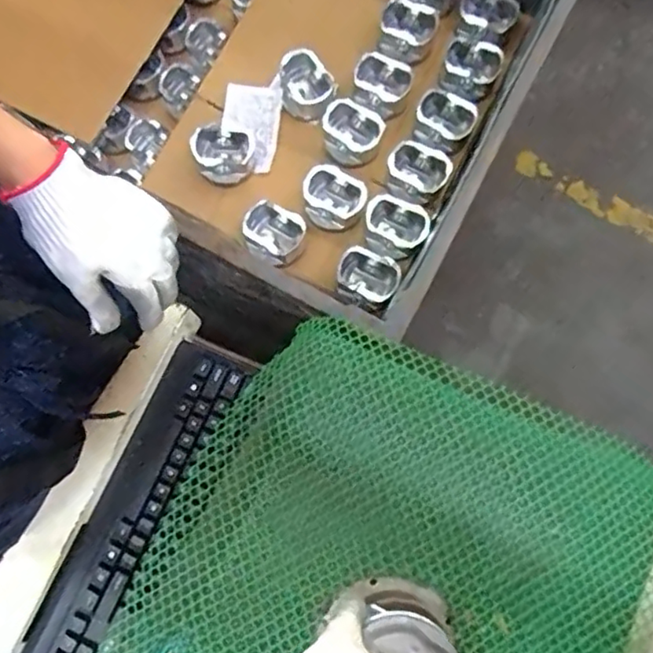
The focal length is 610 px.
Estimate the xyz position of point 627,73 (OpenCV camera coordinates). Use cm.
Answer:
(72.7, -61.0, 149.2)

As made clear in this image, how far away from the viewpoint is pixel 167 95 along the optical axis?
1.089m

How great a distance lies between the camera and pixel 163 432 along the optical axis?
663 mm

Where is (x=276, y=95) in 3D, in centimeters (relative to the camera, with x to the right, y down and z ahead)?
(-8.6, -39.4, 104.6)

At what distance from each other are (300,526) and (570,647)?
266 mm

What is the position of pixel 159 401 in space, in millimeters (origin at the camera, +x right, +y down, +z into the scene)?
(-188, 85, 678)

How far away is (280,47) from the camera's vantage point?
110.1cm

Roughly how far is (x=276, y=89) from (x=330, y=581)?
2.663 feet

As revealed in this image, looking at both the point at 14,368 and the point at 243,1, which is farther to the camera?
the point at 243,1

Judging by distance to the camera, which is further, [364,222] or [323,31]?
[323,31]

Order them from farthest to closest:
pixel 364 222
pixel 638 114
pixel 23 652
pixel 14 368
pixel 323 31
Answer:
pixel 638 114
pixel 323 31
pixel 364 222
pixel 23 652
pixel 14 368

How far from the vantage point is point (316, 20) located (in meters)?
1.112

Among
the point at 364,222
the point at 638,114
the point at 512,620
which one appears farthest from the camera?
the point at 638,114

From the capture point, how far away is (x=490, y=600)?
21.48 inches

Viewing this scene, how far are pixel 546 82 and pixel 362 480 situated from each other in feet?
4.151

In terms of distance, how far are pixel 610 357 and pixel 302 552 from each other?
125.3cm

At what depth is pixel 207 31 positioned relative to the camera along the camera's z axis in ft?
3.617

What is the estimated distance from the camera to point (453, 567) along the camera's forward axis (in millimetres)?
548

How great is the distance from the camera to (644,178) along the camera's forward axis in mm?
1495

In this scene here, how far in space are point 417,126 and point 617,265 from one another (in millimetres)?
712

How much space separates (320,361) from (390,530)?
17.2 centimetres

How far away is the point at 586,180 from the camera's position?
155.5 cm

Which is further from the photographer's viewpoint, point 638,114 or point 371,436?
point 638,114
